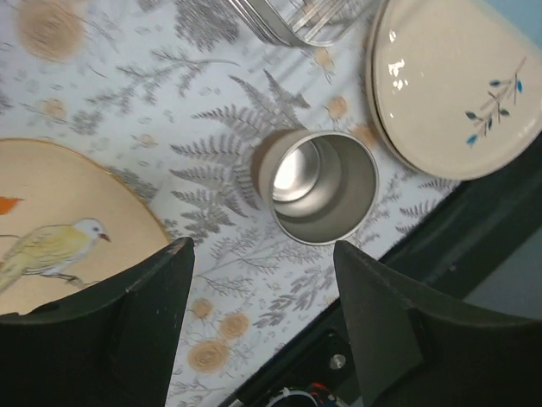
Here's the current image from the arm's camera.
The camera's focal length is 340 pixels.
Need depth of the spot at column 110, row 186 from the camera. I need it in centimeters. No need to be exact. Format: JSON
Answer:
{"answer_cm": 24}
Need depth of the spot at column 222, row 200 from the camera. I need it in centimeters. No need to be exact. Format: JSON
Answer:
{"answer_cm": 29}
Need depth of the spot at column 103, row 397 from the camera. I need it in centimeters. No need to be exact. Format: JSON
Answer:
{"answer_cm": 7}
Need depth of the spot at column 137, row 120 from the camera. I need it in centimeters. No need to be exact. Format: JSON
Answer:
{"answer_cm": 26}
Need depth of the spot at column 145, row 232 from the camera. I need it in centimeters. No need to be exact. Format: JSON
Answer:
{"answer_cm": 26}
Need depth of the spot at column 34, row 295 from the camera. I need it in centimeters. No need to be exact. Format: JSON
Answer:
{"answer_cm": 26}
